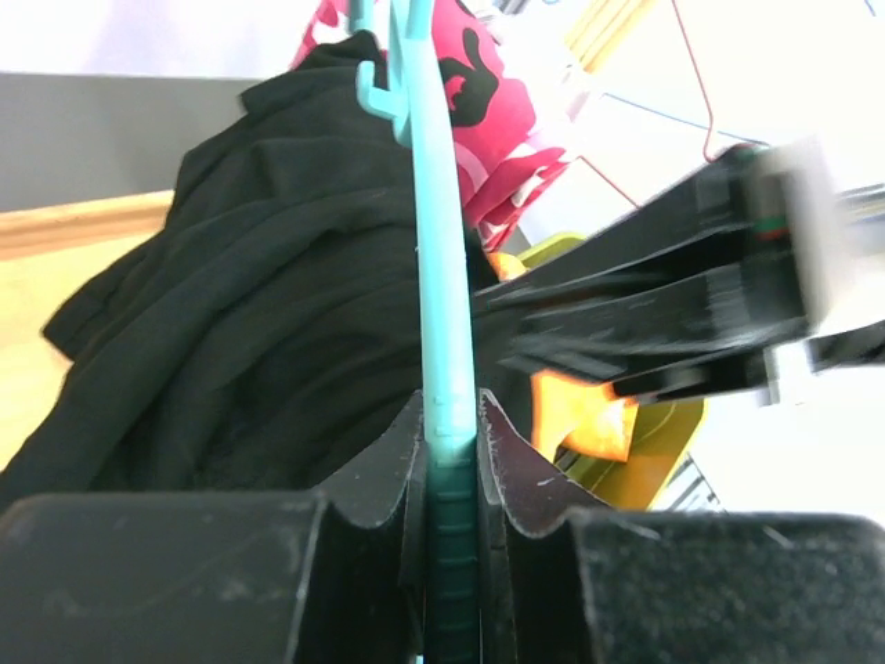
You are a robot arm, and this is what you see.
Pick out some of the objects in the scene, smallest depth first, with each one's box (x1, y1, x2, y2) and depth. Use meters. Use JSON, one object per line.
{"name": "black cloth", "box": [0, 33, 531, 509], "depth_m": 0.202}
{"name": "pink patterned cloth", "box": [292, 0, 574, 252], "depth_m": 0.352}

